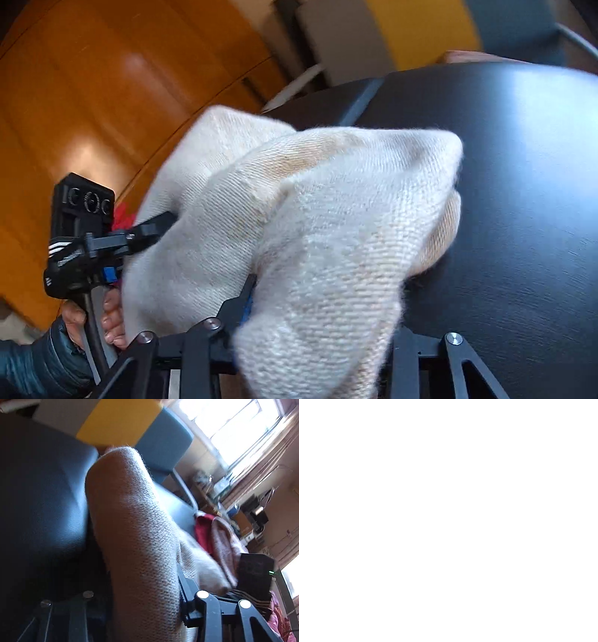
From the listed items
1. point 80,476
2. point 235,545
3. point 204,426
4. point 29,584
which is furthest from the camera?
point 204,426

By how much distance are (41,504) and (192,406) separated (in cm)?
152.9

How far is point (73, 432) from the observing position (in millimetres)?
753

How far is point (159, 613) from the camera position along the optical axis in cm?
7.5

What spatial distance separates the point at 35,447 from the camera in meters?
0.247

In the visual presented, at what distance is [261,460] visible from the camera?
1.336m

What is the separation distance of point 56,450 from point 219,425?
1655 mm

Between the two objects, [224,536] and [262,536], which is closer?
[224,536]

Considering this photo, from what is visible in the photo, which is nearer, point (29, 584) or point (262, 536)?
point (29, 584)

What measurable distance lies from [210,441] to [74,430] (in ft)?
4.381

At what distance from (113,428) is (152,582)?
1022 mm

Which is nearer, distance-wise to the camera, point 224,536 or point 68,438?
point 68,438

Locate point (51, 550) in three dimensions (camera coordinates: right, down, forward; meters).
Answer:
(-0.133, 0.041, 0.166)

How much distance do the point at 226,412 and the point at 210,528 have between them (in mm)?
1494

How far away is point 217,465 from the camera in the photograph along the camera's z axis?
5.186 ft

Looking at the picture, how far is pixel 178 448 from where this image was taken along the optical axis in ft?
3.514

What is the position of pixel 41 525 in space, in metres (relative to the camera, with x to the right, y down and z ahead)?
(-0.158, 0.005, 0.175)

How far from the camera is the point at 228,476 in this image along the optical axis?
160.6 centimetres

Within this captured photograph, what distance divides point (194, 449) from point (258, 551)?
2.333m

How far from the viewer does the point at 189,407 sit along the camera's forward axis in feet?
3.576

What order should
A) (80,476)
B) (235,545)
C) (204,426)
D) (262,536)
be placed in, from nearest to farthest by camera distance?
(80,476)
(235,545)
(204,426)
(262,536)

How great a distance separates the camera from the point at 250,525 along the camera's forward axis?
1978 millimetres

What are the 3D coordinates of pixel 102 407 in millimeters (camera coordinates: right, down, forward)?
(-298, -740, 713)
